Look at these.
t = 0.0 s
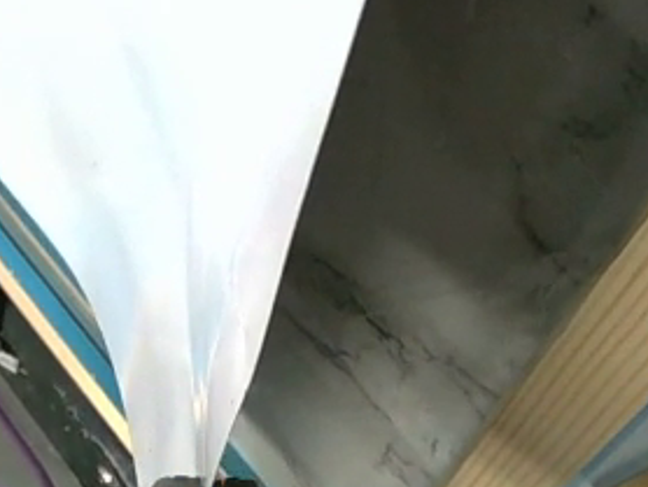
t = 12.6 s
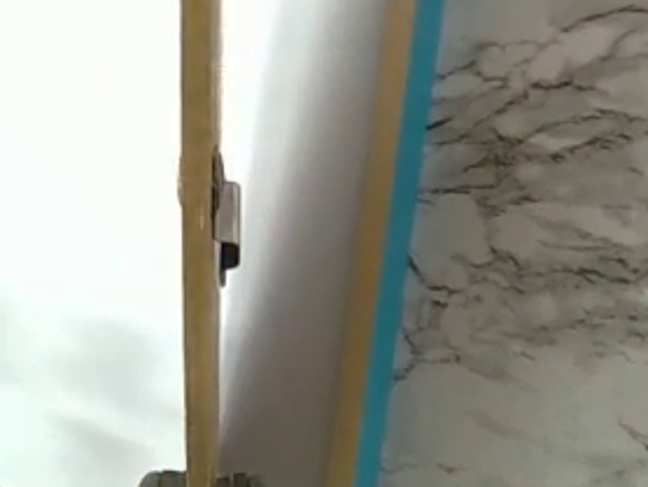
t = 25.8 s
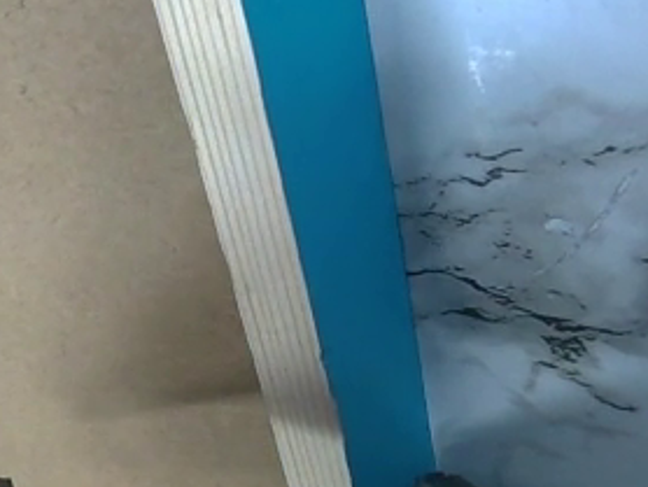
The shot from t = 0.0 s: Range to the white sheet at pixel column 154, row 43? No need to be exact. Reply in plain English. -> Depth: 203 mm.
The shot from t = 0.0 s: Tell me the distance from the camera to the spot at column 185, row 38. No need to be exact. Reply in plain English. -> I'd estimate 192 mm.
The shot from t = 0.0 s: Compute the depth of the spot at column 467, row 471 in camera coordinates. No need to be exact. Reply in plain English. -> Close to 155 mm.
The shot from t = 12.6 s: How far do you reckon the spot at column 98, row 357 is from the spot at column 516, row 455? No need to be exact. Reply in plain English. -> roughly 266 mm
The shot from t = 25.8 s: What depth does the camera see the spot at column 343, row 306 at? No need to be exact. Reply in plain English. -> 120 mm or so.
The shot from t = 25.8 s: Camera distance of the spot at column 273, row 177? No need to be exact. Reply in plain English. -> Close to 107 mm.
